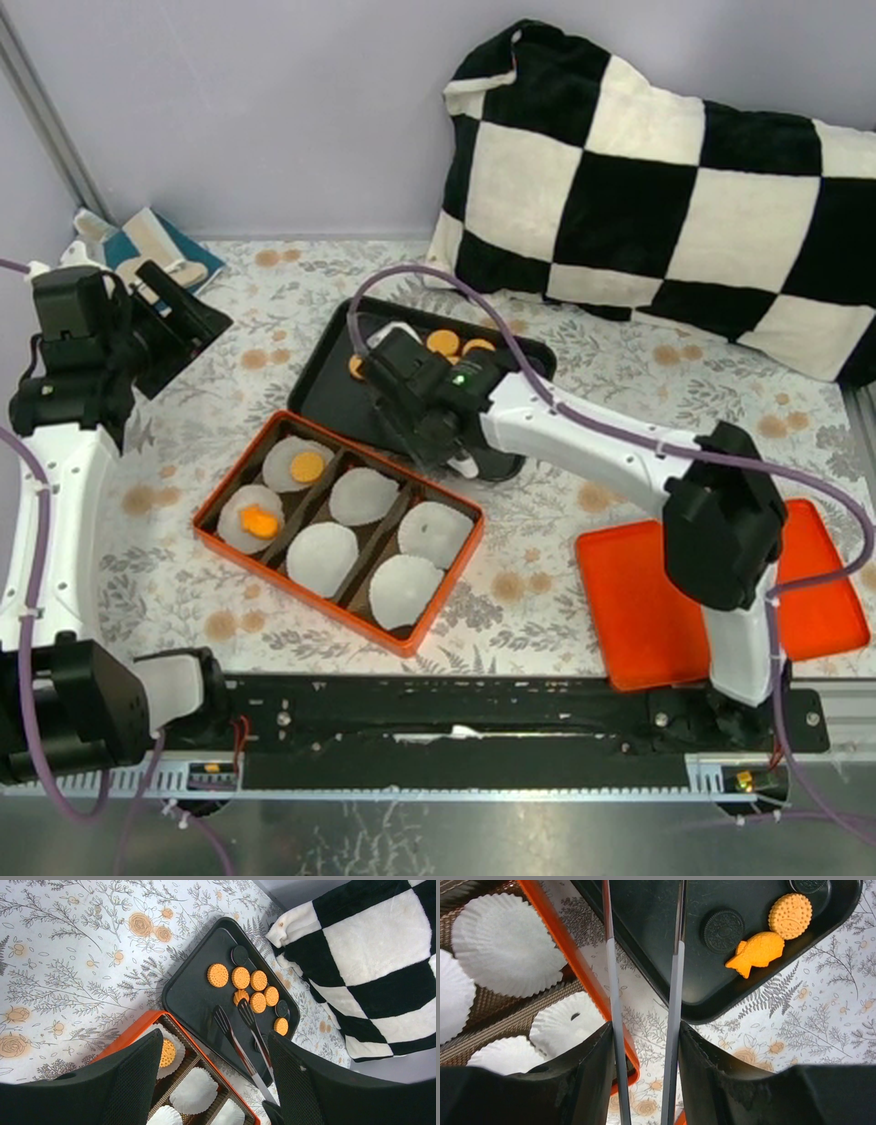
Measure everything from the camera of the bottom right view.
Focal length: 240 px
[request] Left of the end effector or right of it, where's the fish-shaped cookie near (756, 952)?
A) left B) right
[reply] B) right
